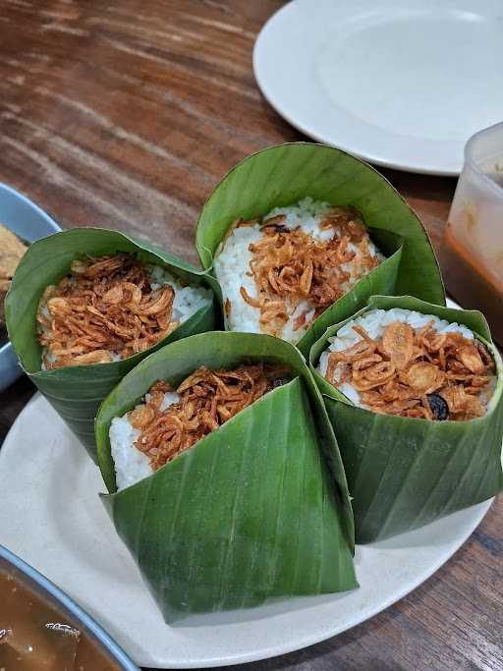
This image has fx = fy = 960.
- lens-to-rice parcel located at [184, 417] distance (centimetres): 37
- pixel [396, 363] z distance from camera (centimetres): 38
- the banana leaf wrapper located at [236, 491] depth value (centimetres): 35
